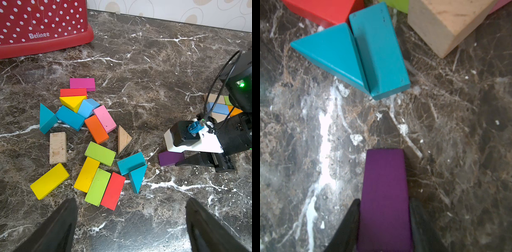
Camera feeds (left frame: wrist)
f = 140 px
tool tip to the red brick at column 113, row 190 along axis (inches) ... 5.2
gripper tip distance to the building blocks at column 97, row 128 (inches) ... 9.4
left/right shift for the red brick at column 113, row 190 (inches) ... left 1.3
